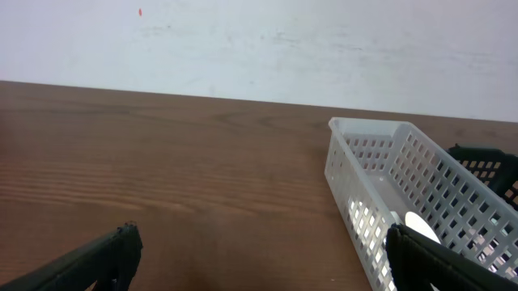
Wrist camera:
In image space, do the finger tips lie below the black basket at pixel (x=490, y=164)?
Yes.

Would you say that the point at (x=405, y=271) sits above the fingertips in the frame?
No.

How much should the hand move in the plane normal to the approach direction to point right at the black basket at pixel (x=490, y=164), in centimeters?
32.1 cm right and 11.2 cm down.

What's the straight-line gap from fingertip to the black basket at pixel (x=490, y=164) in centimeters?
About 42.0 cm.

